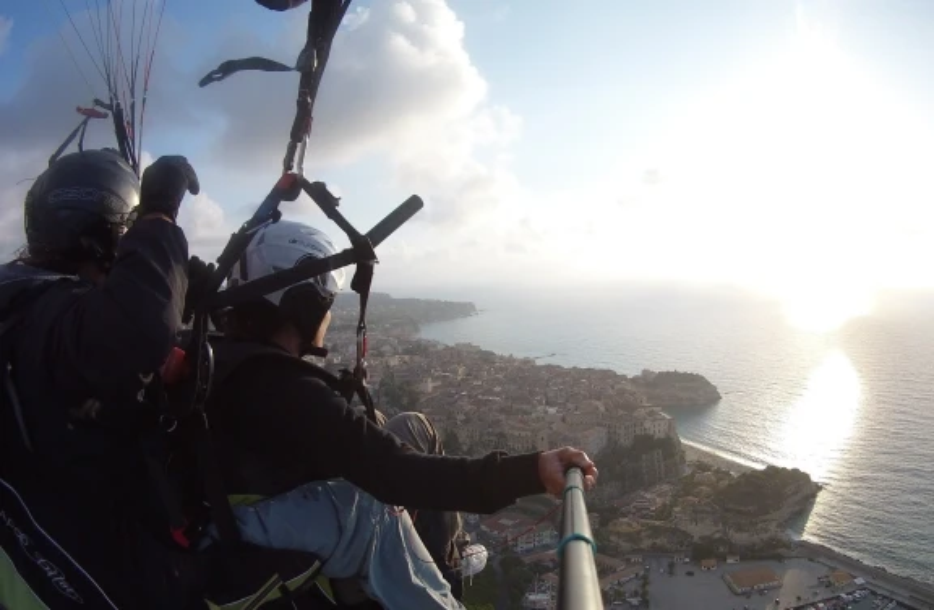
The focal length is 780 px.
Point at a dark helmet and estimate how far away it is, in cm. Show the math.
Location: (80, 206)
Edge pixels: (34, 257), (124, 161)
Size in the image = √((124 - 34)² + (257 - 161)²) = 132 px
True size ≈ 26.0 cm
Depth = focal length · true size / size in the image = 780 · 26.0 / 132 = 153.6 cm
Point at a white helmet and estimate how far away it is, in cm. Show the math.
Location: (286, 257)
Edge pixels: (266, 226), (325, 352)
Size in the image = √((325 - 266)² + (352 - 226)²) = 139 px
True size ≈ 30.9 cm
Depth = focal length · true size / size in the image = 780 · 30.9 / 139 = 173.4 cm
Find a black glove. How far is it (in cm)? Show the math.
Location: (197, 286)
Edge pixels: (185, 323), (203, 262)
Size in the image = √((203 - 185)² + (323 - 262)²) = 64 px
True size ≈ 12.1 cm
Depth = focal length · true size / size in the image = 780 · 12.1 / 64 = 147.5 cm
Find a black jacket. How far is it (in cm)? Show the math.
Location: (338, 440)
Edge pixels: (211, 401), (542, 492)
Size in the image = √((542 - 211)² + (492 - 401)²) = 343 px
True size ≈ 64.7 cm
Depth = focal length · true size / size in the image = 780 · 64.7 / 343 = 147.1 cm
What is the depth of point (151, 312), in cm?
123.1
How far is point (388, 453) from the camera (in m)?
1.447
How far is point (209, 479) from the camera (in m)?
1.417
